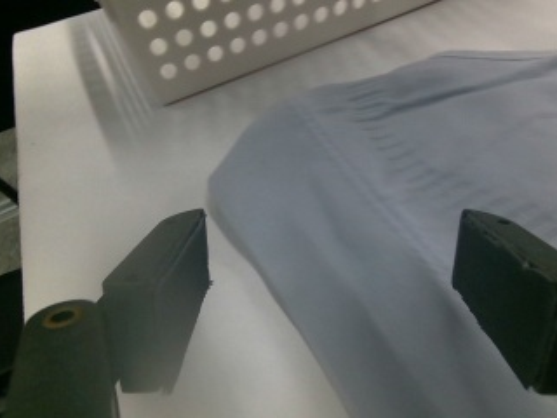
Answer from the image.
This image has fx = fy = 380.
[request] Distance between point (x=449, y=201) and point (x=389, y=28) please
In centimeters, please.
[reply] 15.9 cm
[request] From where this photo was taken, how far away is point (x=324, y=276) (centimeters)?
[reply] 15.6 cm
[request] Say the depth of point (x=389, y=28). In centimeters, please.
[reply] 26.6 cm
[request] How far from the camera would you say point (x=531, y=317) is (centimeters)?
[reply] 7.0 cm
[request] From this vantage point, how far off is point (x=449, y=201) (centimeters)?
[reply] 16.9 cm
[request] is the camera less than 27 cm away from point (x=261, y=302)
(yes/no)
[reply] yes
